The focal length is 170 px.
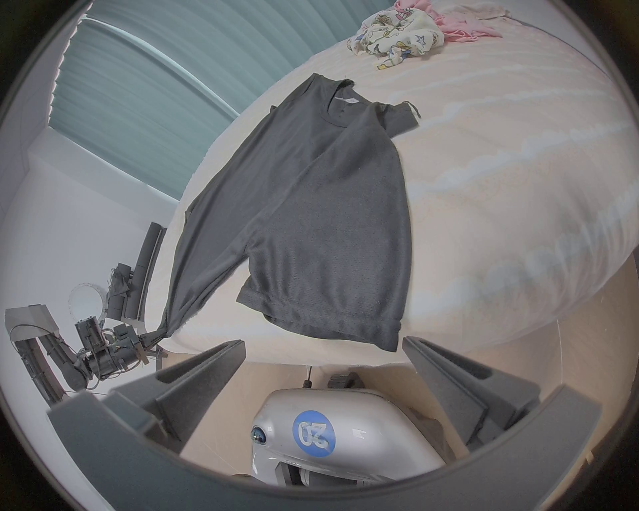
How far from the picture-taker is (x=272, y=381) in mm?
599

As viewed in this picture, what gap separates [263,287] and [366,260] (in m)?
0.096

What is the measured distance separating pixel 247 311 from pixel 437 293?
0.559ft

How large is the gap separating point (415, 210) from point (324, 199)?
7.8cm

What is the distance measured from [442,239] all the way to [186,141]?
2.291 m

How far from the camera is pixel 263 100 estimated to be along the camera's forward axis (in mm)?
685

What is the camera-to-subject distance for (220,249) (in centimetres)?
24.4

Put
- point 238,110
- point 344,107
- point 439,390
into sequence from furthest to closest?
1. point 238,110
2. point 344,107
3. point 439,390

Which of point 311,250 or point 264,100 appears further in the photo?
point 264,100

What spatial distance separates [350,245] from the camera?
123 mm

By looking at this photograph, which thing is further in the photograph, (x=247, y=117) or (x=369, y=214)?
(x=247, y=117)

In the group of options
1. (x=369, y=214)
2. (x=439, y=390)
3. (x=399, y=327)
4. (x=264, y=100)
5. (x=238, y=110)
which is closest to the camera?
(x=439, y=390)

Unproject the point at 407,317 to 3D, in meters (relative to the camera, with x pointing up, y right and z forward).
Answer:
(-0.038, 0.054, 0.095)

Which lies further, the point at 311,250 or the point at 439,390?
the point at 311,250

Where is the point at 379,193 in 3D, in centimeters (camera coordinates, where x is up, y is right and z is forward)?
(4.7, 4.5, 12.3)

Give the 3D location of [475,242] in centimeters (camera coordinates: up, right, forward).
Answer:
(0.8, 9.5, 8.3)

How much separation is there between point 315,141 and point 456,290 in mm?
214

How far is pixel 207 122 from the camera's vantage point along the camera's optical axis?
121.9cm

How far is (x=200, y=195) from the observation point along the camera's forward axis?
18.35 inches

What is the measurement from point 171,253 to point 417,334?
754 mm

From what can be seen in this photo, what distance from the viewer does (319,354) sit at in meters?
0.118

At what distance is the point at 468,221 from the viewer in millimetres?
87

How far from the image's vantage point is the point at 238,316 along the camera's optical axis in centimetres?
17.5
